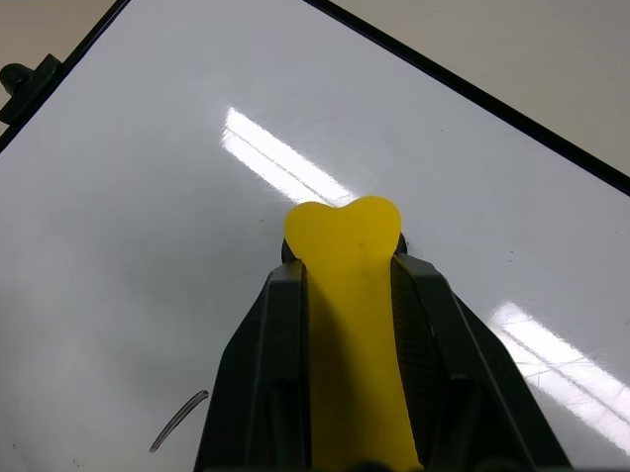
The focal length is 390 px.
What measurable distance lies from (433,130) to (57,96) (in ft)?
0.45

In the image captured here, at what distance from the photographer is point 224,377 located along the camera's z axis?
2.50 inches

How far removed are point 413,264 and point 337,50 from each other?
0.09m

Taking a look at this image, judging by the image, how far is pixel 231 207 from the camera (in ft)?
0.43

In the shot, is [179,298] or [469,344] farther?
[179,298]

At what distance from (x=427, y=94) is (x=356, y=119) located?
0.03 m

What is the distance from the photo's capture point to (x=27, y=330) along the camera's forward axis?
0.441 ft

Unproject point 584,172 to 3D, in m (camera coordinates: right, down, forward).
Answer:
(0.084, -0.020, 0.122)

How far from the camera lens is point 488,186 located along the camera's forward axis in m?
0.12

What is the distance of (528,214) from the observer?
0.390ft

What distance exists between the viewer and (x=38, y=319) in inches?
5.29

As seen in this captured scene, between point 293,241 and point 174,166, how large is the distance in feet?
0.20

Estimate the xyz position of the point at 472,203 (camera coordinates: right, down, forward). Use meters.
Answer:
(0.049, -0.010, 0.121)

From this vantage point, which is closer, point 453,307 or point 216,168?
point 453,307

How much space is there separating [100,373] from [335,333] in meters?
0.09

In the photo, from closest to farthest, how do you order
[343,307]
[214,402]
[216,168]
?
[214,402]
[343,307]
[216,168]

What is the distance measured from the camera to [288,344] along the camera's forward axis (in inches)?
2.59

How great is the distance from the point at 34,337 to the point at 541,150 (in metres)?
0.18

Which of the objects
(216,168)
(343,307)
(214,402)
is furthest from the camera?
(216,168)

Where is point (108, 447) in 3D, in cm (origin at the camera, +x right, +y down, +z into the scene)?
(-6.6, 6.8, 12.3)

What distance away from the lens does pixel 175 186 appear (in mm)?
133

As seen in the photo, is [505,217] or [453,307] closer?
[453,307]

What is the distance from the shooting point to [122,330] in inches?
5.07
